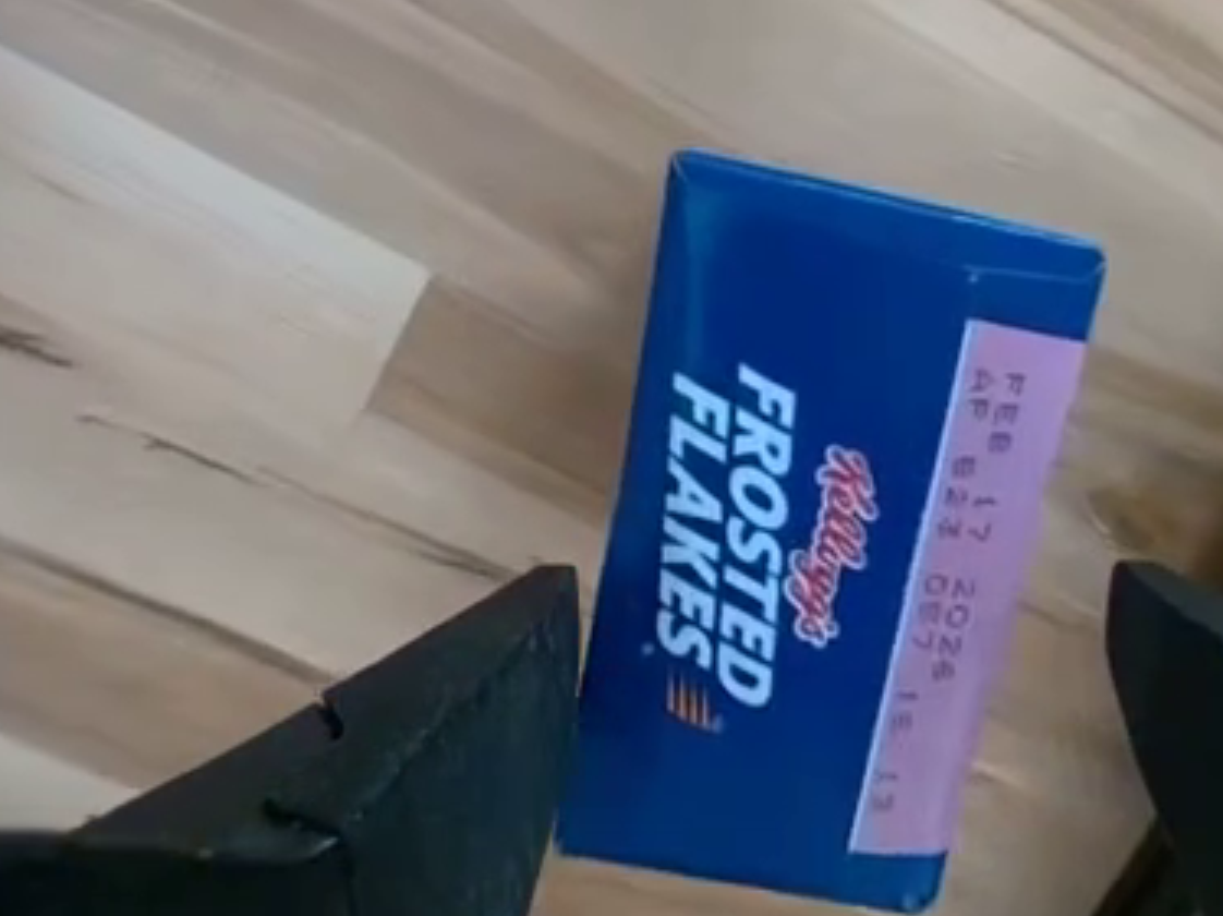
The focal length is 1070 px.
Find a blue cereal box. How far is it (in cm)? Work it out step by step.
Pixel: (871, 318)
Opposite edges: (766, 885), (891, 196)
Size in pixels = √((891 - 766)² + (885 - 196)²) = 700 px
Real size ≈ 7.1 cm
Distance from the camera = focal length · real size / size in pixels = 1070 · 7.1 / 700 = 10.9 cm
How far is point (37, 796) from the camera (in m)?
0.233
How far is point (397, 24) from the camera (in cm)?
20.7
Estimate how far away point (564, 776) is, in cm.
10.0
